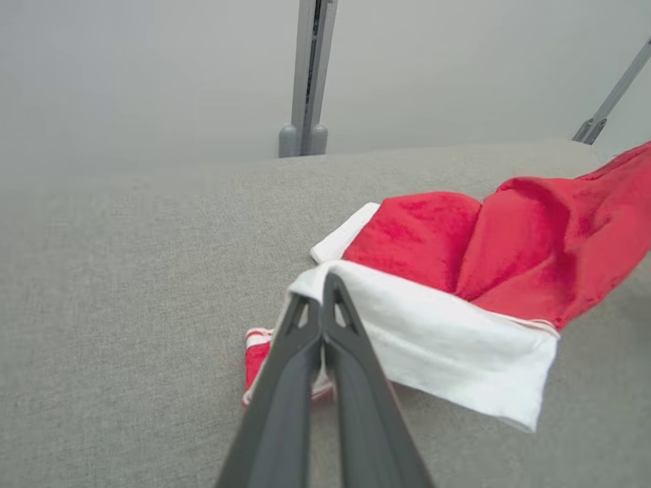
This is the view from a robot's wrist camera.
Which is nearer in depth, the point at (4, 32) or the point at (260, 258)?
the point at (260, 258)

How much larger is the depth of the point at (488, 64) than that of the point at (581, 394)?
about 527 mm

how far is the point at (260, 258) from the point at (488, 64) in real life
about 772 mm

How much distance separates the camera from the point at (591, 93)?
about 953 mm

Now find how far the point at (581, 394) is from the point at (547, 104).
about 951 mm

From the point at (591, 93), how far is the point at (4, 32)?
about 1335 mm

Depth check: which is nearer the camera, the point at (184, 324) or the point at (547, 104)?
the point at (184, 324)

